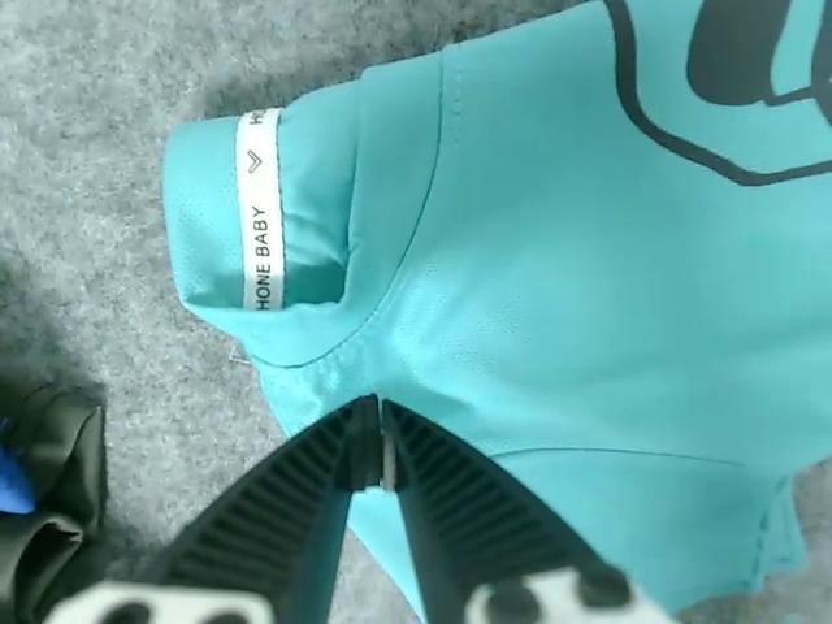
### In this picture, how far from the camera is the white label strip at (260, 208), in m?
0.14m.

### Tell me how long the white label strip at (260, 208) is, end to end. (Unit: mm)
49mm.

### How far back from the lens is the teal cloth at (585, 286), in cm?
16cm.

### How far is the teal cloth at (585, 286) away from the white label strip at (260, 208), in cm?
9cm.

